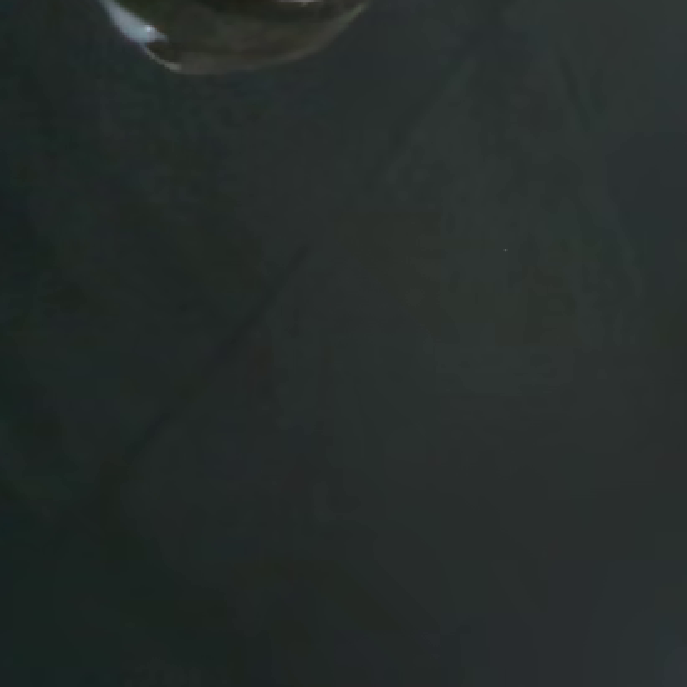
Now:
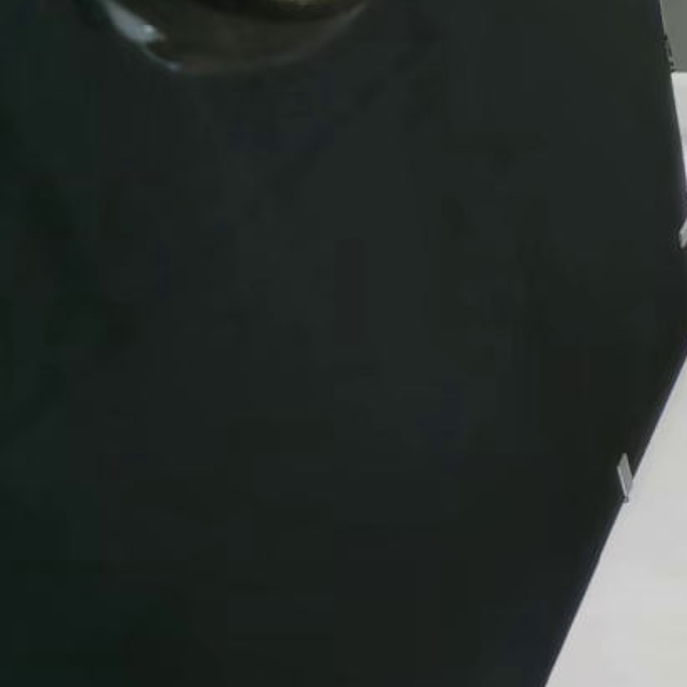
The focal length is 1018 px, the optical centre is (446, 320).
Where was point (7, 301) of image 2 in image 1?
[115, 329]
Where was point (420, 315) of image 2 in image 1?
[527, 296]
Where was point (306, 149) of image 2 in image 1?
[388, 143]
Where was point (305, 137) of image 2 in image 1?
[385, 132]
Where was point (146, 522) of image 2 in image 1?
[278, 531]
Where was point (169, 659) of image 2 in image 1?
[320, 665]
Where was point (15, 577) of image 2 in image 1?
[159, 597]
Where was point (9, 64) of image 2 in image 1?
[85, 97]
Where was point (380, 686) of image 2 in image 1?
[537, 676]
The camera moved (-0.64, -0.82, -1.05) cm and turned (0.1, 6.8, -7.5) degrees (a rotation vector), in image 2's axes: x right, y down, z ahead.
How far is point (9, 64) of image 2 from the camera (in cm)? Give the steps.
Match in image 1: (85, 97)
Lens distortion: small
Corrected for the turn = (85, 97) rotated by (-0.1, -6.8, 7.5) degrees = (-23, 32)
Parallax in x = -23 - 9 = -32 px
Pixels from centre = -23 - 446 = -469 px
Depth = (focal length * move right - pixels from centre * move ahead) / parallax = (1018 * (-0.64) - (-469) * (-1.05)) / (-32) = (-651.52 - 492.45) / (-32) = -1143.97 / (-32) = 35.7 cm
